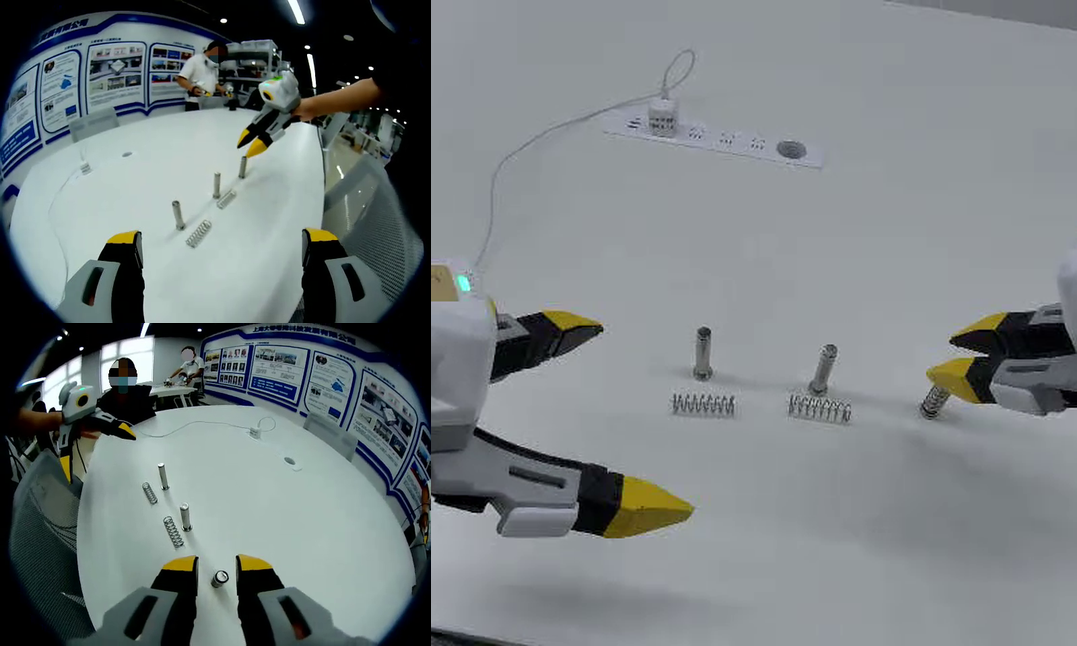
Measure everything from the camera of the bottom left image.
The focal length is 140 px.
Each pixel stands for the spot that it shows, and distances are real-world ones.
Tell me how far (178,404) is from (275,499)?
2.396 meters

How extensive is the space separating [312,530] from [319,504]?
0.308 feet

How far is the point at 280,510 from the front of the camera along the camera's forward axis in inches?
10.40

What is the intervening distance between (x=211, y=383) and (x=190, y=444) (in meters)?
4.015

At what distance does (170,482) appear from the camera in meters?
0.288

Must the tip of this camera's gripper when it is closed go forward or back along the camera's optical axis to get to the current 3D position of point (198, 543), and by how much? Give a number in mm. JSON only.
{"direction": "forward", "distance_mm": 77}

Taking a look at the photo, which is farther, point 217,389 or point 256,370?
point 217,389

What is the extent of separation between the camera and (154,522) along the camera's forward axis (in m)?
0.217

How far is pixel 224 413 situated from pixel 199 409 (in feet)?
0.501

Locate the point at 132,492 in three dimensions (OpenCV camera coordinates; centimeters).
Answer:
(-17.4, 0.7, 25.5)

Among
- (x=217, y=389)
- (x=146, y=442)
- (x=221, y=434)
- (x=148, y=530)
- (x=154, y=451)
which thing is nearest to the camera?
(x=148, y=530)

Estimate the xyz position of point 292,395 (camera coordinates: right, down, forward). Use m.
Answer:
(1.161, -1.454, 1.631)

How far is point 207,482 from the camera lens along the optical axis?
0.980 ft

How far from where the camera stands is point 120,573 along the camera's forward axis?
144mm

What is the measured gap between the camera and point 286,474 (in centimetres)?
35.5

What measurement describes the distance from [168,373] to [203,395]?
1.491m

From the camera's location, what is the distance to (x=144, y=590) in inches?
2.06

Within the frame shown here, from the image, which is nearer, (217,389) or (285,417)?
(285,417)

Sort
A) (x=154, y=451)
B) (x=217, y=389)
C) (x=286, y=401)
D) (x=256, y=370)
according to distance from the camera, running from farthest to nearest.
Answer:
(x=217, y=389) → (x=256, y=370) → (x=286, y=401) → (x=154, y=451)

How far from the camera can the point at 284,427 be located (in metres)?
0.683

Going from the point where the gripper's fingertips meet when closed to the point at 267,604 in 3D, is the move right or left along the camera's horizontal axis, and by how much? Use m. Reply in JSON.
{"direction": "right", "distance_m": 0.017}

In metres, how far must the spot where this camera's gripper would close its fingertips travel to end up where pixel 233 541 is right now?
0.089

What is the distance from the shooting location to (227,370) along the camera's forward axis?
2490 mm

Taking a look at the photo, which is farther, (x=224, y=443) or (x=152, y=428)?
(x=152, y=428)

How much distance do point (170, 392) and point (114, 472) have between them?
6.619 feet

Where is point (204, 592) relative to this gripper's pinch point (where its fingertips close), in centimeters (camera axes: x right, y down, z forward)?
(-2.2, 7.4, 2.5)

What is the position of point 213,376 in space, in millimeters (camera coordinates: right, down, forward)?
(-114, -3114, 3007)
